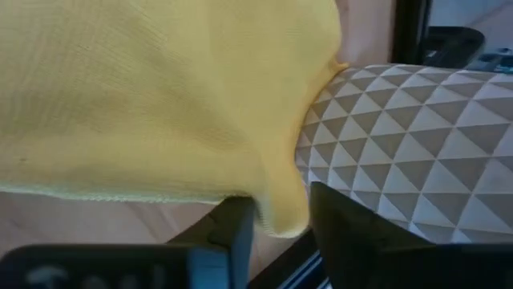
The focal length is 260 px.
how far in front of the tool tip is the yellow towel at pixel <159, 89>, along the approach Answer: 1.2 cm along the approach axis.
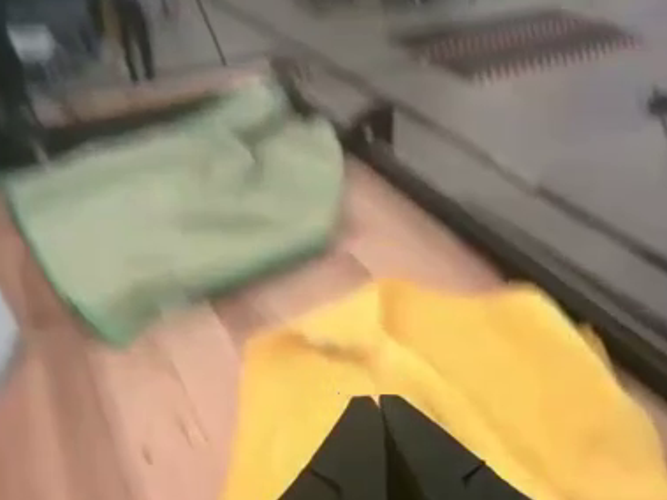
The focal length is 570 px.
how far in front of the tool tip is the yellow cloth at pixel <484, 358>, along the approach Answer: 26.8 cm along the approach axis.
